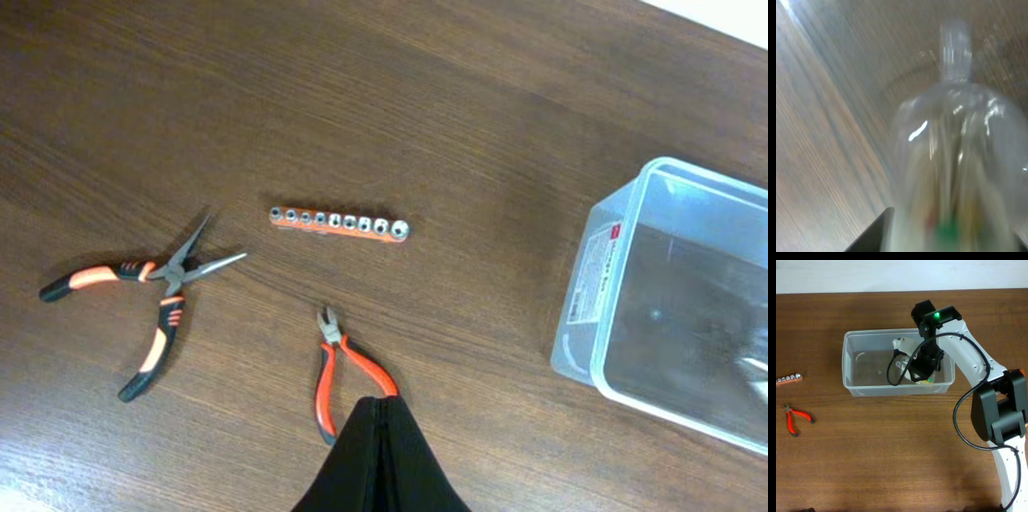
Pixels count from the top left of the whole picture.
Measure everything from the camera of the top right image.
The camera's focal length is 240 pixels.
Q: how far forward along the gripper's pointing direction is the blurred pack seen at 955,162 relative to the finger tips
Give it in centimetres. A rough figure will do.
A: Approximately 4 centimetres
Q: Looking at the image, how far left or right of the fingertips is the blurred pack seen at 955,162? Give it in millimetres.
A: Right 11 millimetres
